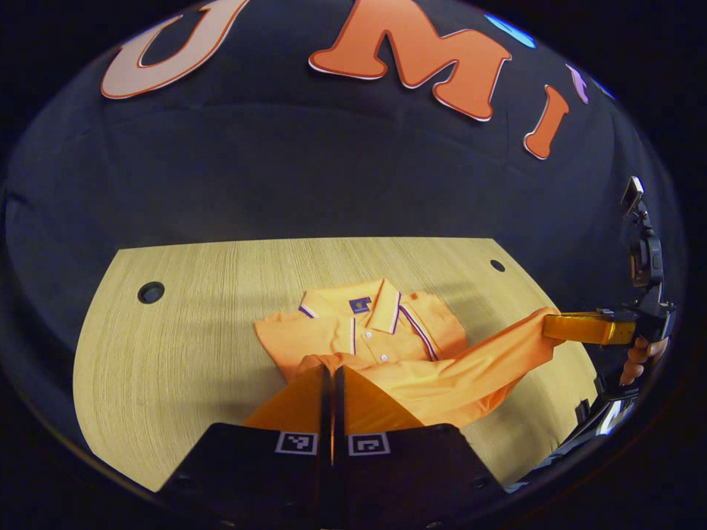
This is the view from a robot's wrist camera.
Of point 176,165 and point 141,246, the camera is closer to point 176,165.
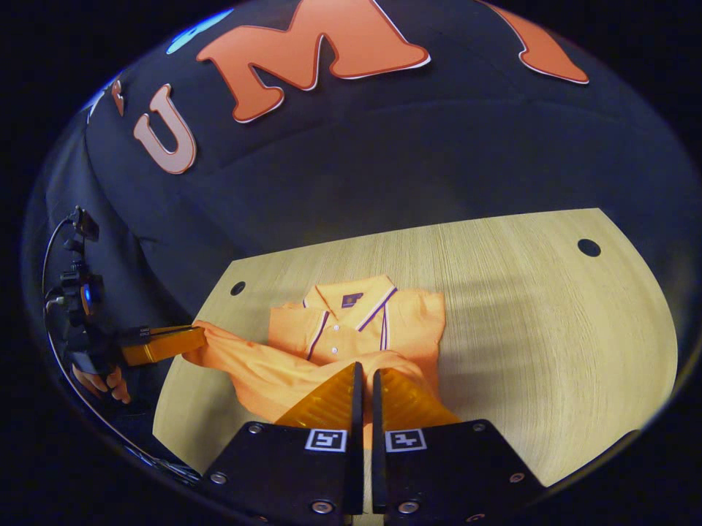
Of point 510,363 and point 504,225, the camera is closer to point 510,363.
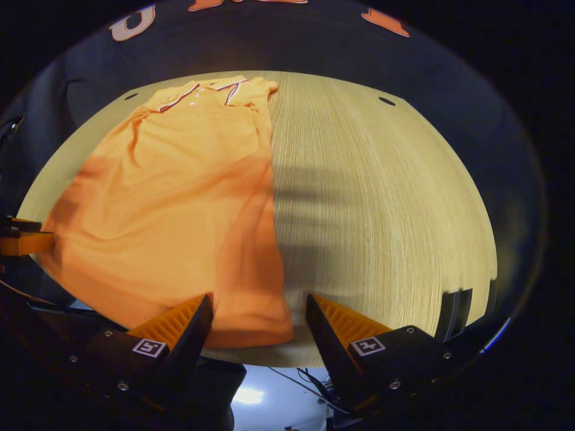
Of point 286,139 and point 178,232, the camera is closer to point 178,232.
